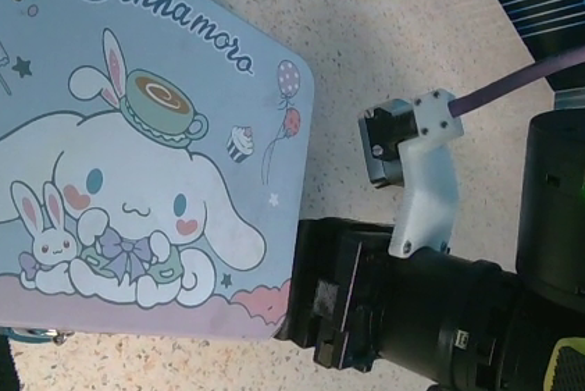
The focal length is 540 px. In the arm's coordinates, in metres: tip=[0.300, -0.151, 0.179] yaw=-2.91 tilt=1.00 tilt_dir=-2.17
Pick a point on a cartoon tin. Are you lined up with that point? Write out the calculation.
Cartoon tin: at (34, 110)
Where the gripper would land if lowered vertically: (30, 311)
Offset right in the image ≈ -0.004 m
Offset up in the image ≈ 0.058 m
Image right, in the arm's axes = (cos(yaw), sin(yaw)) = (cos(-2.91), sin(-2.91)) = (-0.973, -0.230)
Image up, in the arm's axes = (-sin(yaw), cos(yaw)) = (0.230, -0.973)
Move = offset right × image right + offset up × image up = -0.004 × (-0.973, -0.230) + 0.058 × (0.230, -0.973) = (0.017, -0.056) m
Goal = tip + move = (0.300, -0.151) + (0.017, -0.056) = (0.317, -0.207) m
Length of the move = √(0.017² + (-0.056)²) = 0.059 m
Lined up (within 0.02 m)? 0.059 ≥ 0.02, so no
